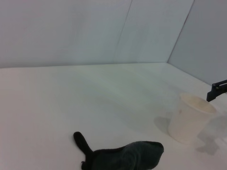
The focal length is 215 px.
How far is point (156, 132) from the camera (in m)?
0.424
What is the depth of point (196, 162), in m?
0.386
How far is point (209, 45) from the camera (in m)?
0.868
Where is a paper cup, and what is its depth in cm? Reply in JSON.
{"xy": [189, 118], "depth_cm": 39.6}
